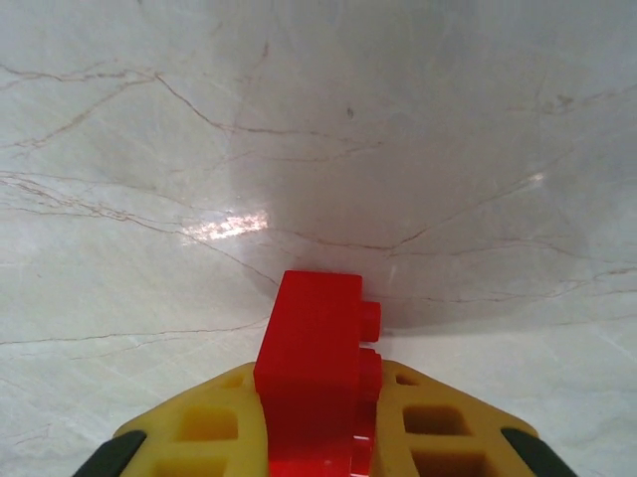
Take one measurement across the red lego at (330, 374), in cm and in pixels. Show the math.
Actual span: about 2.5 cm
Endpoints: (254, 374), (380, 374)
Span in pixels = 380 - 254 = 126 px
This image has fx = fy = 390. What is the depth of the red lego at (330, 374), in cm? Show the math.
Distance = focal length * actual span / span in pixels = 390 * 2.5 / 126 = 7.7 cm
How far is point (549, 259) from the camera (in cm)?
8.8
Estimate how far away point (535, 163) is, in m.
0.077
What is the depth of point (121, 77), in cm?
8.1
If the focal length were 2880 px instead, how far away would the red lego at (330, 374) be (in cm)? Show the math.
Distance = focal length * actual span / span in pixels = 2880 * 2.5 / 126 = 57.1 cm
